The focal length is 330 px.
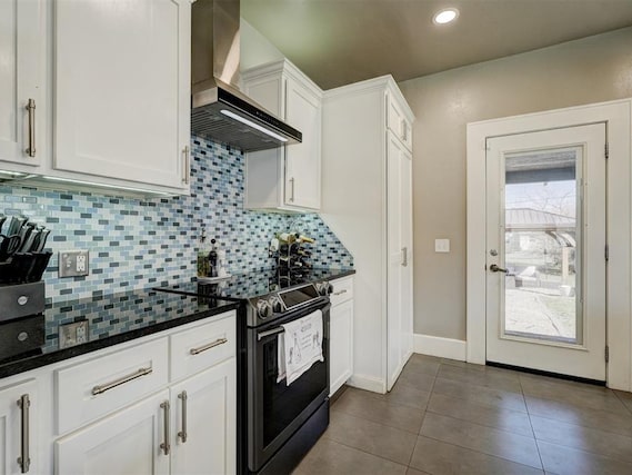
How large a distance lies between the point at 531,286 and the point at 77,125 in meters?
3.44

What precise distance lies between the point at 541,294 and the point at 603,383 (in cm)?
80

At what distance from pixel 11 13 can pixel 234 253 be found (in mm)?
1630

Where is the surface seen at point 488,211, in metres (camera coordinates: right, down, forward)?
(1.60, -0.24, 3.14)

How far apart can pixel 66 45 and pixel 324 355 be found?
193 centimetres

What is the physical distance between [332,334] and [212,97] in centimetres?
167

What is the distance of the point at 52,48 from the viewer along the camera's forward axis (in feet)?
3.47

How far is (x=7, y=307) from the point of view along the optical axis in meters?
1.02

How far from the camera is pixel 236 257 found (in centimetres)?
235

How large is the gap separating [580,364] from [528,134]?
2.01 meters

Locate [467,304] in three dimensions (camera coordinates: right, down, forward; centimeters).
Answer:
(145, 64, 324)

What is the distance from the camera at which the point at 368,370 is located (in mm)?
2614

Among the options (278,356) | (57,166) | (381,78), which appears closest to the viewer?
(57,166)

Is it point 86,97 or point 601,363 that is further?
point 601,363

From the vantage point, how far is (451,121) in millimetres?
3317

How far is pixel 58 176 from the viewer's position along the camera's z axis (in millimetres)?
1087

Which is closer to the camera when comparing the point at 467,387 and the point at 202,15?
the point at 202,15

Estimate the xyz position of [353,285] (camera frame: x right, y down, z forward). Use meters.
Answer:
(0.30, 0.38, 2.66)

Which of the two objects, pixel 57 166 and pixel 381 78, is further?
pixel 381 78

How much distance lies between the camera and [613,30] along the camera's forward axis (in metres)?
2.74

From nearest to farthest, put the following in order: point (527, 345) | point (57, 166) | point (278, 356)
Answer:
1. point (57, 166)
2. point (278, 356)
3. point (527, 345)

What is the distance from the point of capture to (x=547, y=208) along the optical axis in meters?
2.96

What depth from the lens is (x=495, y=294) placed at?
313cm
